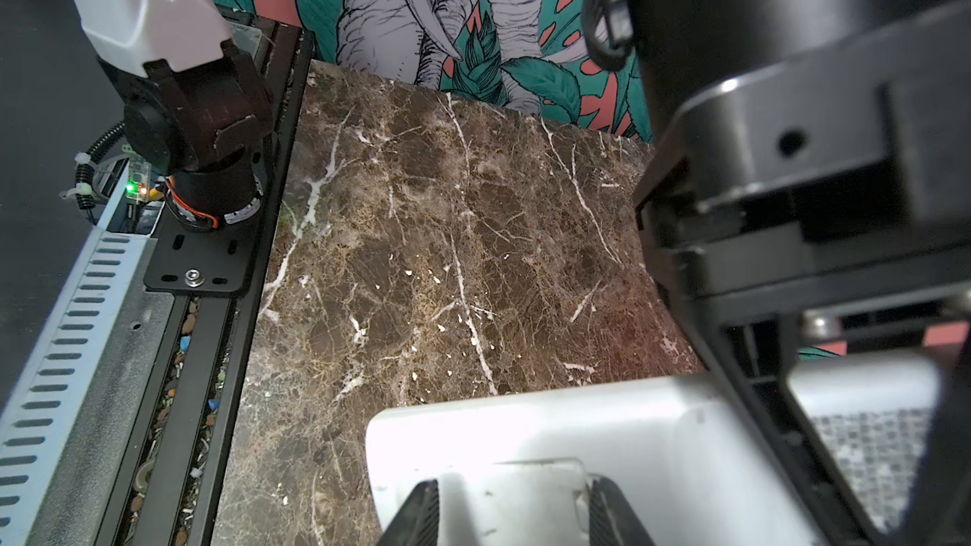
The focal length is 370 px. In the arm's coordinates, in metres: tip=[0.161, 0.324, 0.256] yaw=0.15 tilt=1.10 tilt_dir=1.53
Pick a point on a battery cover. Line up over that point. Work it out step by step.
Battery cover: at (517, 507)
Where the gripper would land: (488, 506)
Error right in the picture ≈ 0.007 m
Error up in the picture ≈ 0.000 m
Picture right, in the arm's axes = (cos(yaw), sin(yaw)) = (cos(0.15), sin(0.15)) = (0.989, 0.149)
Picture up, in the arm's axes = (-sin(yaw), cos(yaw)) = (-0.149, 0.989)
Move = error right · picture right + error up · picture up = 0.007 · (0.989, 0.149) + 0.000 · (-0.149, 0.989) = (0.007, 0.001) m
New position = tip + move = (0.161, 0.324) + (0.007, 0.001) = (0.168, 0.325) m
Length of the move = √(0.007² + 0.001²) = 0.007 m
Lined up to begin with (within 0.02 m)? 0.007 < 0.02, so yes
